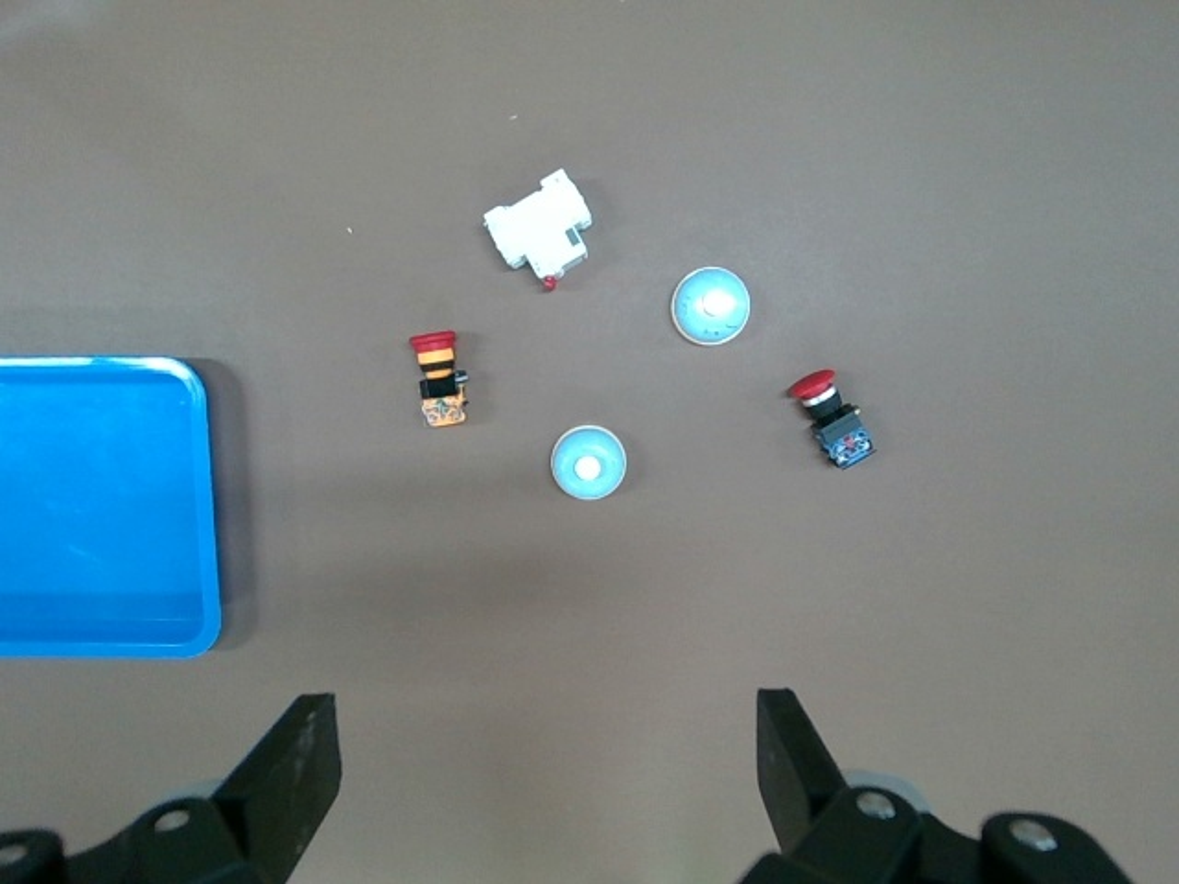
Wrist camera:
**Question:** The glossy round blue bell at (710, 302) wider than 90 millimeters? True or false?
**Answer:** false

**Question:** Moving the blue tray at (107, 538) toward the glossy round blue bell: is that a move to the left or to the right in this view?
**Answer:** right

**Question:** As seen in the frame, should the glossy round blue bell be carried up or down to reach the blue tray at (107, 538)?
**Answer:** down

